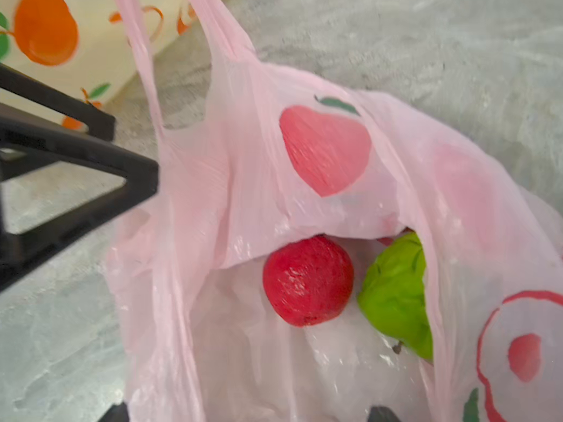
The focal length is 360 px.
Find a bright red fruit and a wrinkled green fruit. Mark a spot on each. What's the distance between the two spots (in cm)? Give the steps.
Bright red fruit: at (309, 271), depth ~ 23.6 cm
Wrinkled green fruit: at (392, 300), depth ~ 21.7 cm
Offset across the image ~ 4.9 cm
Depth offset = 23.6 - 21.7 = 1.9 cm
Straight-line distance = sqrt(offset across the image**2 + depth offset**2) = sqrt(4.9**2 + 1.9**2) = 5.3 cm
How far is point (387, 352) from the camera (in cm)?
25.7
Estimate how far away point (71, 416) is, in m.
0.28
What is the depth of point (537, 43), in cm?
31.7
